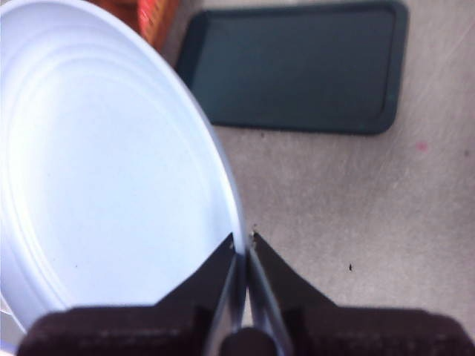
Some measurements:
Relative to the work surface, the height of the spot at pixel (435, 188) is zero inches.
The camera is thirteen inches above the work surface.
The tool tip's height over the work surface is eight inches.
